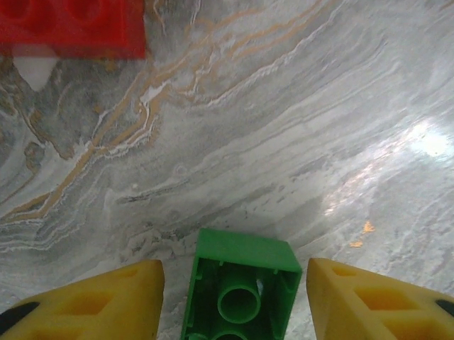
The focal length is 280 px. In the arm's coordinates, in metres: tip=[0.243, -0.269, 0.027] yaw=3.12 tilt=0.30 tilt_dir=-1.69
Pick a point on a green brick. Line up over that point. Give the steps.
Green brick: pixel (241, 284)
Going straight down, the gripper lands at: (234, 274)
Error right in the image ≈ 0.002 m
Error up in the image ≈ 0.002 m
Image right, in the arm's axes = (cos(yaw), sin(yaw)) = (cos(3.12), sin(3.12)) = (-1.000, 0.022)
Image up, in the arm's axes = (-sin(yaw), cos(yaw)) = (-0.022, -1.000)
Move = error right · image right + error up · image up = 0.002 · (-1.000, 0.022) + 0.002 · (-0.022, -1.000) = (-0.002, -0.002) m
Target = tip + move = (0.243, -0.269) + (-0.002, -0.002) = (0.241, -0.271) m
Length of the move = √((-0.002)² + (-0.002)²) = 0.003 m
Already lined up (within 0.02 m)? 0.003 < 0.02, so yes
